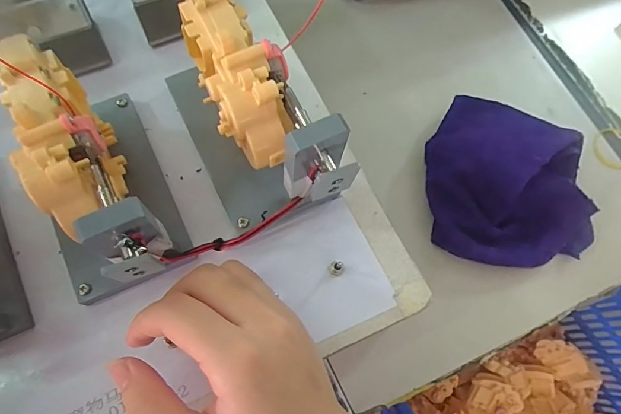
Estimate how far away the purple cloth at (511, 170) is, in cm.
30.8
